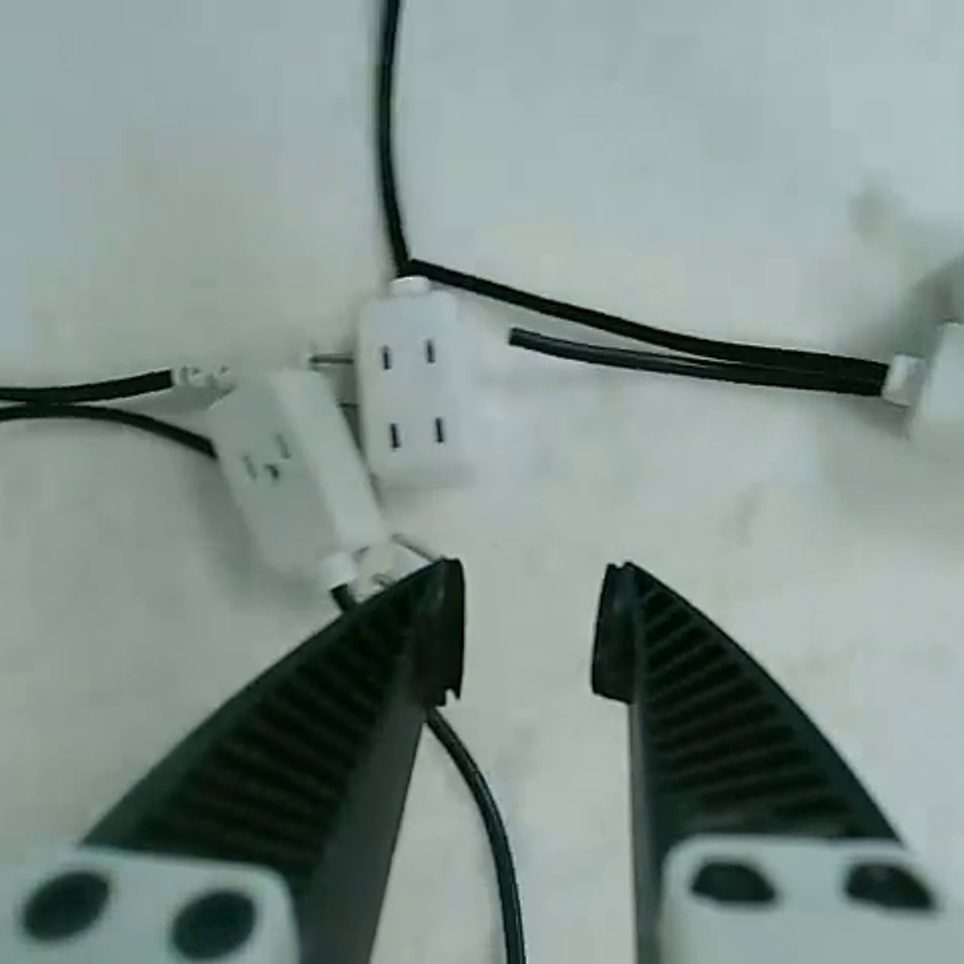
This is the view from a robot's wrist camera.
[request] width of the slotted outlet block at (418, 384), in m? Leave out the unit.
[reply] 0.029
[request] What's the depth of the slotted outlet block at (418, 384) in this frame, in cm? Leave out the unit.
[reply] 23.1
